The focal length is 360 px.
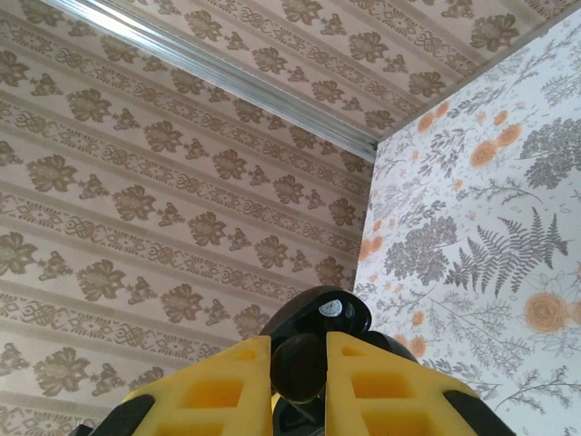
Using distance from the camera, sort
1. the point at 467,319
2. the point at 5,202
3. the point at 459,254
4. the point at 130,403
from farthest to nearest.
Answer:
1. the point at 5,202
2. the point at 459,254
3. the point at 467,319
4. the point at 130,403

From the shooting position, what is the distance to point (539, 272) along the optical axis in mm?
370

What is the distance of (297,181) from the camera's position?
777 mm

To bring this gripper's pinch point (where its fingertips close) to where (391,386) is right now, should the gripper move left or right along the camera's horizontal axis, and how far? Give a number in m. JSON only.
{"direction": "right", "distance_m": 0.019}

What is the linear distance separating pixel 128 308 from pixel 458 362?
1.640 ft

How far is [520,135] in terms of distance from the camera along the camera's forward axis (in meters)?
0.454

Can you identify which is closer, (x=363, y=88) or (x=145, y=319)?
(x=145, y=319)

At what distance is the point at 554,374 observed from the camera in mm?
325

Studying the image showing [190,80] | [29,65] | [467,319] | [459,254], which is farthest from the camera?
[190,80]

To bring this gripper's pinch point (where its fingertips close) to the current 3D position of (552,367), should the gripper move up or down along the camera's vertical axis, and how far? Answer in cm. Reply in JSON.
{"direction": "down", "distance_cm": 10.5}

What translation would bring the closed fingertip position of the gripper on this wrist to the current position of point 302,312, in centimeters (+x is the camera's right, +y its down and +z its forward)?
(0.2, -0.7, 1.3)

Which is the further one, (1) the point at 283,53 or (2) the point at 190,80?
(2) the point at 190,80

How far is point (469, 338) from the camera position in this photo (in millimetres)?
417

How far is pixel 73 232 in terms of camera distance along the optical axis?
57.8 cm

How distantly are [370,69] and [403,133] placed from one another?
14.3 centimetres

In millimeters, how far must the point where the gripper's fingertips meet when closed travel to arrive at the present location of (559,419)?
349

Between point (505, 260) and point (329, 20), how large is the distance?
0.464 m

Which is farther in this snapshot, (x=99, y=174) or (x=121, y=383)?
(x=99, y=174)

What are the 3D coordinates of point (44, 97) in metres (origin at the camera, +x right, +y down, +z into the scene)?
(-0.429, -0.207, 0.606)

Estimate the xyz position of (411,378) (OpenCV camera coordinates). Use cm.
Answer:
(2.3, 3.1, 6.8)

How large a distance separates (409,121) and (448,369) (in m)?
0.488

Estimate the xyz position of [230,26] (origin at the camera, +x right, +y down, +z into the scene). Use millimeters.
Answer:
(-117, -354, 653)

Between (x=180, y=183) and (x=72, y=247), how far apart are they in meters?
0.209

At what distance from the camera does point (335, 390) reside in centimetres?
6.5

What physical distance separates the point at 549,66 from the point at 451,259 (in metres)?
0.278

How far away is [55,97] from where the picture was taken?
61.3cm

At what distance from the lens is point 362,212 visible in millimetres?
831
